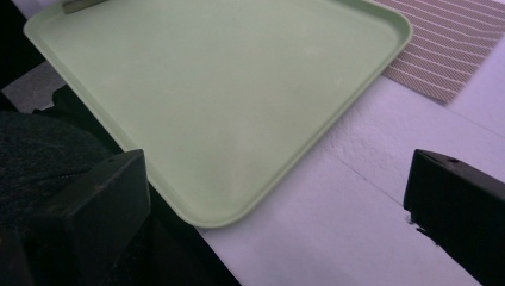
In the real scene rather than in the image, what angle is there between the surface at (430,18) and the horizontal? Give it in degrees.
1

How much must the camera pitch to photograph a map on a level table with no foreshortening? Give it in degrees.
30

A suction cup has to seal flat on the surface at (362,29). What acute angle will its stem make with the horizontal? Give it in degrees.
88

